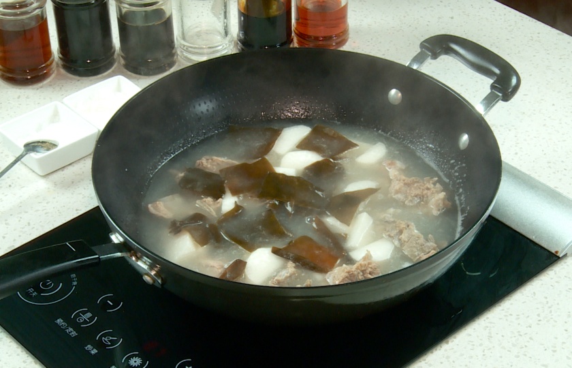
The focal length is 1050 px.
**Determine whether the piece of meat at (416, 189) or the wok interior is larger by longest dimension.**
the wok interior

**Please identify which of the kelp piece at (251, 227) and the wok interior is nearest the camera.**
the kelp piece

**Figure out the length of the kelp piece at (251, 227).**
5.8 centimeters

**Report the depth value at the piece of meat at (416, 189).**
86.8 centimeters

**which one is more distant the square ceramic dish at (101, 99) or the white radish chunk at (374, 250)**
the square ceramic dish

